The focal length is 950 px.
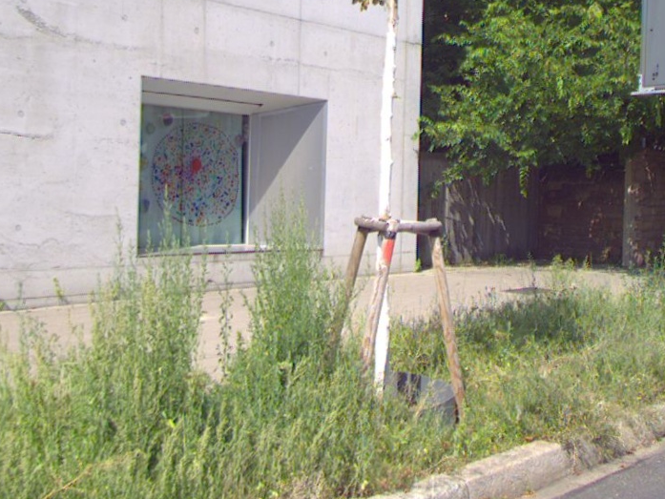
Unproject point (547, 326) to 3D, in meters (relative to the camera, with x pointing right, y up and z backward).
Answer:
(1.81, -0.62, -8.03)

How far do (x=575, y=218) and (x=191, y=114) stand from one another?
9.31m

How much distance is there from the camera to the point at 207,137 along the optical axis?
12.9 m

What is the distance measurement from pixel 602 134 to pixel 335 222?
5.03 metres

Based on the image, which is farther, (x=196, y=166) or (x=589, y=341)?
(x=196, y=166)

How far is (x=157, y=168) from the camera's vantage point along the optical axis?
12.4m

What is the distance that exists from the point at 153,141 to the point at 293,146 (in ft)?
7.38

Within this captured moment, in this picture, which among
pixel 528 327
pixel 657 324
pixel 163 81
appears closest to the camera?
pixel 657 324

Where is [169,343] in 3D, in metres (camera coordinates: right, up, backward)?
(-1.48, -0.81, -8.61)

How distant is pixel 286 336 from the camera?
359 inches

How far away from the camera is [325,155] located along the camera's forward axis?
541 inches

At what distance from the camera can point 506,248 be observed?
730 inches

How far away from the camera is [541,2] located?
19.8 m

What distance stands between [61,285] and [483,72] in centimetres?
913

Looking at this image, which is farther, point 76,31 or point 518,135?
point 518,135

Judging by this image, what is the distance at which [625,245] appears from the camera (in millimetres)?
18205

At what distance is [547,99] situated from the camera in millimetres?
16678

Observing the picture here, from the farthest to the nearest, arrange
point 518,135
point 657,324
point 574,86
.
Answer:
1. point 518,135
2. point 574,86
3. point 657,324

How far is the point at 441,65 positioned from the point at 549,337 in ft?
36.6

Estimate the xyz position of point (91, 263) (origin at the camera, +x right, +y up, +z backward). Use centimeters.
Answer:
(-278, -16, -1090)

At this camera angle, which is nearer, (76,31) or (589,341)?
(589,341)

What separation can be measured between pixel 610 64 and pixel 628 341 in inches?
350

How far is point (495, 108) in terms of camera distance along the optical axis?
54.2 ft
